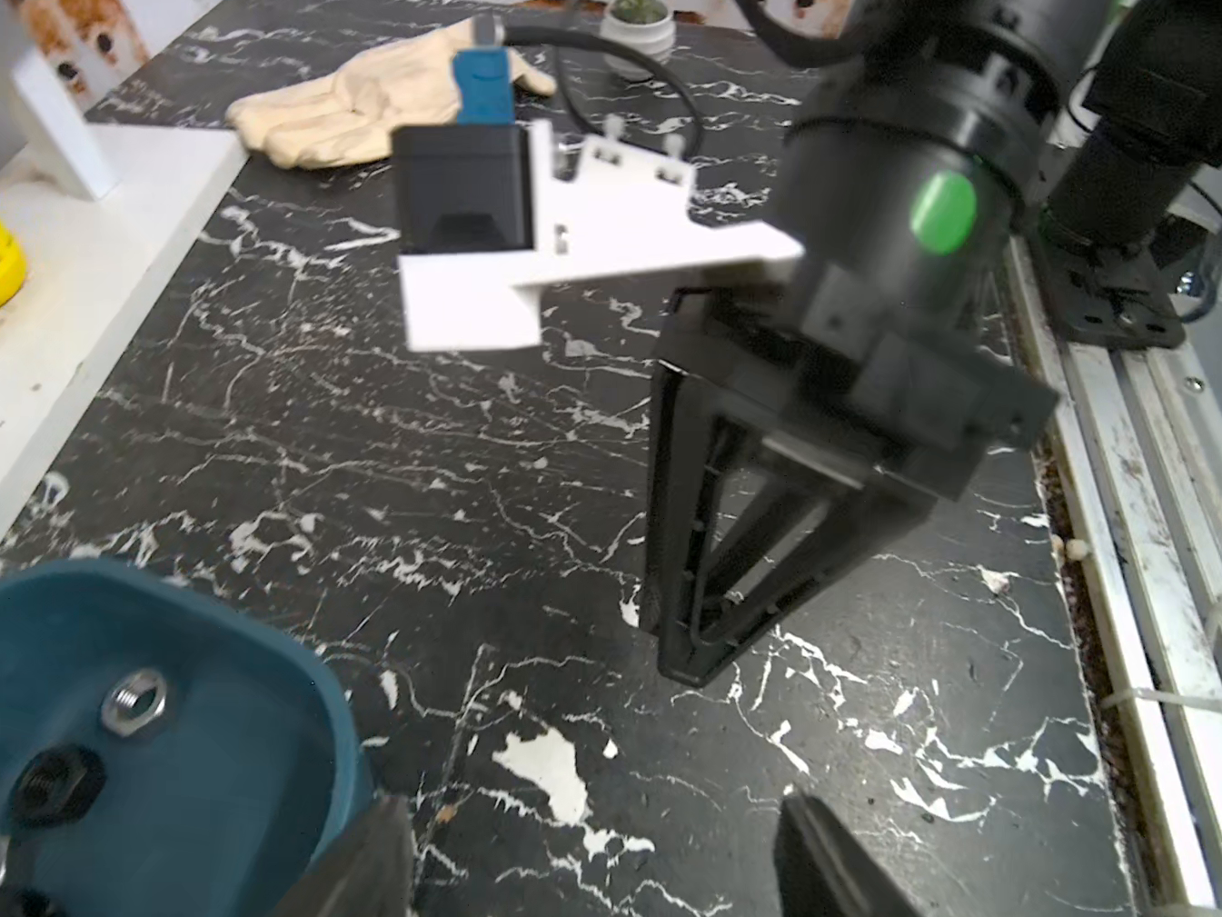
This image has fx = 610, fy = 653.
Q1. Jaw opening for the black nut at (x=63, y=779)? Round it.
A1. 3cm.

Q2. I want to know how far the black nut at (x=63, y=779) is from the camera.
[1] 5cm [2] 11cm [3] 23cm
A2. [3] 23cm

